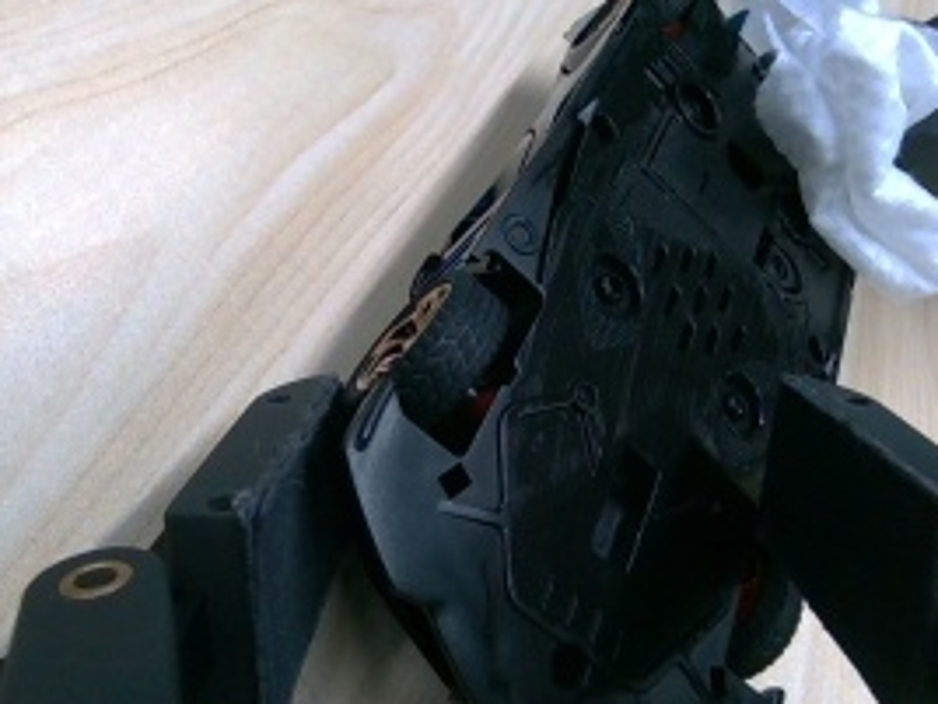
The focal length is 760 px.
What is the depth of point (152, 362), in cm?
11.1
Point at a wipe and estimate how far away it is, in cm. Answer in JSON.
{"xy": [869, 71], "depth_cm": 11.7}
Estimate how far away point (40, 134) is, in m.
0.122
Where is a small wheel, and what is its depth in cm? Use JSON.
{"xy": [442, 369], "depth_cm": 8.4}
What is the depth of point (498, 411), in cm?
8.4
